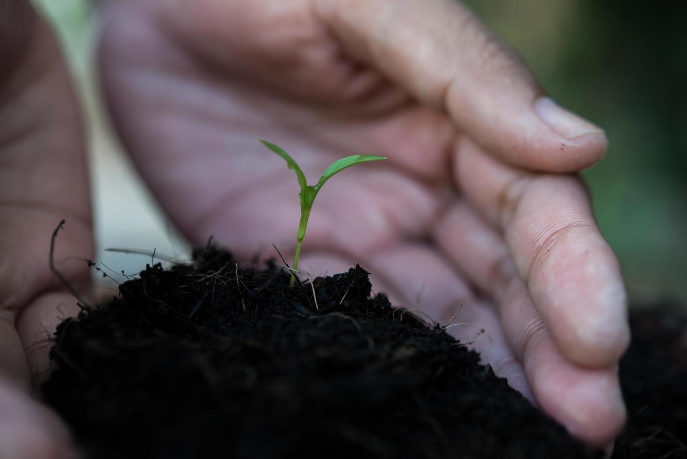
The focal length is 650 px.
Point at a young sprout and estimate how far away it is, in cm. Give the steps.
Pixel: (314, 190)
Edges: (291, 285), (343, 158)
Size in pixels = sqrt((343 - 291)^2 + (285 - 158)^2) = 137 px
Real size ≈ 2.7 cm
Distance from the camera = focal length * real size / size in pixels = 650 * 2.7 / 137 = 12.8 cm
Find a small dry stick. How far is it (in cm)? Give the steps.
Pixel: (61, 277)
Edges: (52, 232), (83, 310)
Size in pixels = sqrt((83 - 52)^2 + (310 - 232)^2) = 84 px
Real size ≈ 1.5 cm
Distance from the camera = focal length * real size / size in pixels = 650 * 1.5 / 84 = 11.6 cm
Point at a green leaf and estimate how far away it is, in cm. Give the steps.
Pixel: (345, 165)
Edges: (314, 186), (383, 156)
Size in pixels = sqrt((383 - 314)^2 + (186 - 156)^2) = 75 px
Real size ≈ 1.5 cm
Distance from the camera = focal length * real size / size in pixels = 650 * 1.5 / 75 = 13.0 cm
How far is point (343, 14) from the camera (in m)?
0.17
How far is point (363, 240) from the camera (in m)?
0.19
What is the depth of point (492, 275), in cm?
16.3
